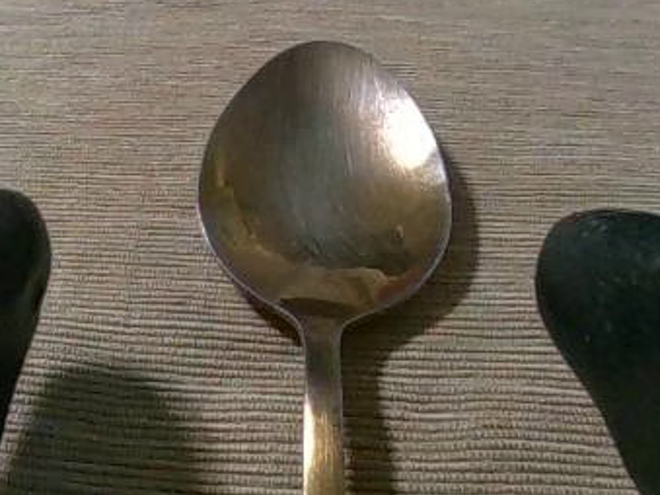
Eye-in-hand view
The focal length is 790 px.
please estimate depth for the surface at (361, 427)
The depth is 10.5 cm.

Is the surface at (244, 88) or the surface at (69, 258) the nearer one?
The closer one is the surface at (69, 258).

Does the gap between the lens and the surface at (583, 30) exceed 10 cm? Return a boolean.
True

